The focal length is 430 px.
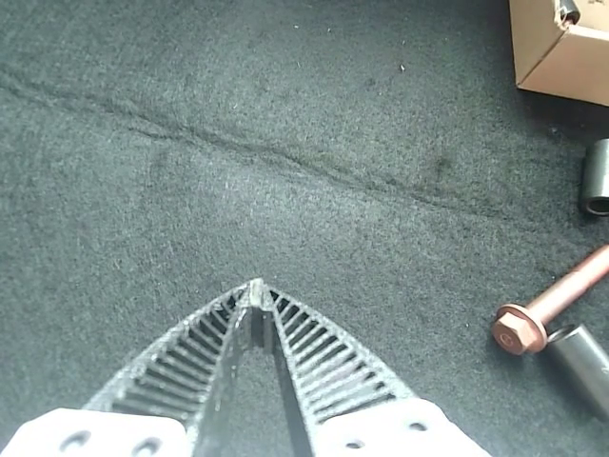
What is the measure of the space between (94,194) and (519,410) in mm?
177

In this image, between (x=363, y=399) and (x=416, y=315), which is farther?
(x=416, y=315)

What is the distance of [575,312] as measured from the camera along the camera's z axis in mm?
175

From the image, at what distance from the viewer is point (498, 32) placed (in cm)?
23.5

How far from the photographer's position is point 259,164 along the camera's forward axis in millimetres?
181

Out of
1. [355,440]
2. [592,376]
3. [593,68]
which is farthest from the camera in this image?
[593,68]

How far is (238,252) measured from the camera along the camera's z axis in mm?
164

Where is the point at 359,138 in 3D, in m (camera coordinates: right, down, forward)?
(0.028, -0.038, 0.193)

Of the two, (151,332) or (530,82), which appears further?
(530,82)

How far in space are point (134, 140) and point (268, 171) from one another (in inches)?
2.26

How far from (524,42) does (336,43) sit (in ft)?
0.320

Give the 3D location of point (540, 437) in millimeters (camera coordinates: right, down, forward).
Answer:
(87, 76, 153)

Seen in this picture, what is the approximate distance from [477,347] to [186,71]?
169 millimetres

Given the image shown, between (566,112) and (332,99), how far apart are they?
0.401 feet

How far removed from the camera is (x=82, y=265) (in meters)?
0.158

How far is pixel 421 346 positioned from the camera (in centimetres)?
15.9

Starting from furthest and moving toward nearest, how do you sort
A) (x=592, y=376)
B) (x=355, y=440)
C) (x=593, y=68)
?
(x=593, y=68) → (x=592, y=376) → (x=355, y=440)

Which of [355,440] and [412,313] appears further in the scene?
[412,313]

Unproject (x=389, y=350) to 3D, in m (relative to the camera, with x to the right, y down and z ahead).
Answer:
(0.034, 0.046, 0.158)

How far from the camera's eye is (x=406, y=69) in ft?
0.701

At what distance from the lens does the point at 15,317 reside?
150 mm

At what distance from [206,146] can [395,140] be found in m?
0.084

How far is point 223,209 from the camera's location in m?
0.171
